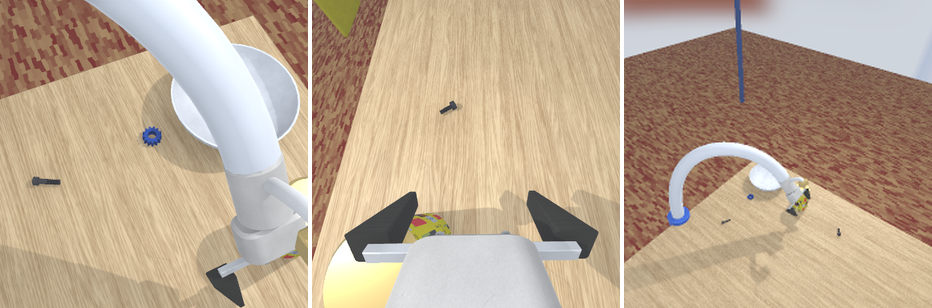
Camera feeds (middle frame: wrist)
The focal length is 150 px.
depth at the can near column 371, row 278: 11.1 centimetres
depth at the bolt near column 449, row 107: 26.9 centimetres
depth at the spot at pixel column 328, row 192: 129.2 centimetres
